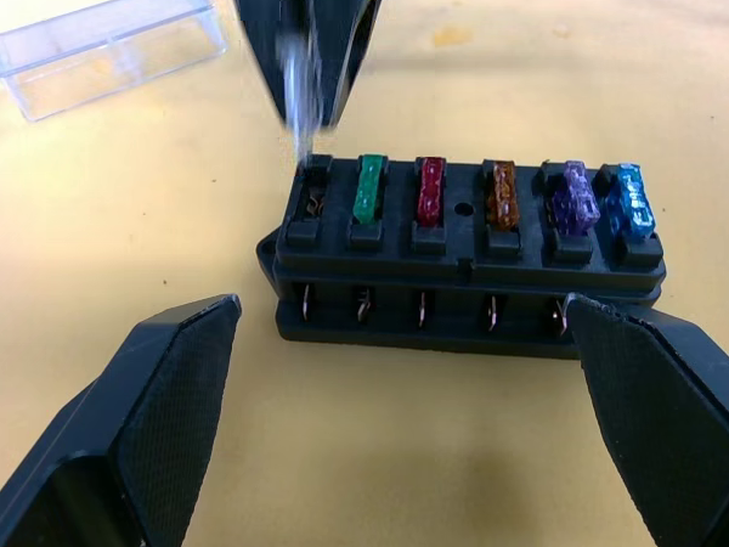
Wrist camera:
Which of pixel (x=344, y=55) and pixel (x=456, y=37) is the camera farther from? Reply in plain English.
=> Pixel (x=456, y=37), it's more distant.
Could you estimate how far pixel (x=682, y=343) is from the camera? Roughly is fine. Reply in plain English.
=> Its depth is about 0.07 m.
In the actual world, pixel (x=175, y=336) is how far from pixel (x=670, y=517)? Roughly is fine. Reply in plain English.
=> About 0.08 m apart.
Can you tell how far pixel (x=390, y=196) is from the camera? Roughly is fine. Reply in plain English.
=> I'd estimate 0.13 m.
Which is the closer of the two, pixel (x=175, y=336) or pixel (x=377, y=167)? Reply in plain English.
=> Going with pixel (x=175, y=336).
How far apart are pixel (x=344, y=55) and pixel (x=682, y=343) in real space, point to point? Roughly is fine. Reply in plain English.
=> Estimated: 0.08 m.
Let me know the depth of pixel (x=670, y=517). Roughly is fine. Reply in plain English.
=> The depth is 0.07 m.
